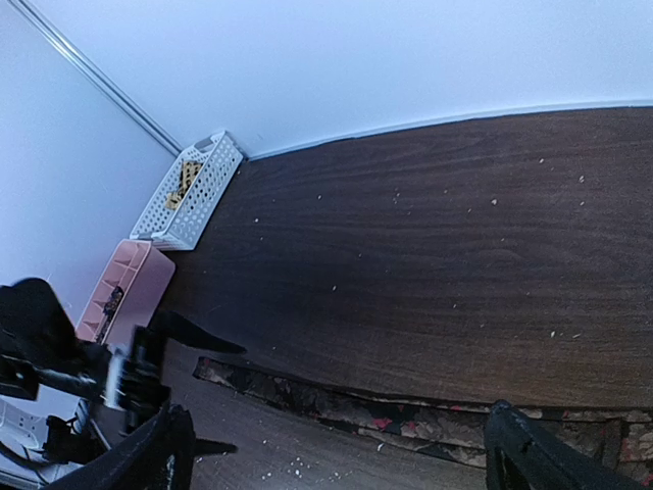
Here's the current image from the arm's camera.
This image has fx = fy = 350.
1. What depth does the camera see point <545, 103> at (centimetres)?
41.1 centimetres
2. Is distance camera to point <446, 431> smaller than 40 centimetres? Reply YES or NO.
YES
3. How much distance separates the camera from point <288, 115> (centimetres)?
65.0 centimetres
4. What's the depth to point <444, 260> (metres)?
0.376 metres
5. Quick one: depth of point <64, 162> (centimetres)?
65.7 centimetres
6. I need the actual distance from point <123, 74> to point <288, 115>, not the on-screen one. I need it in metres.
0.462 metres
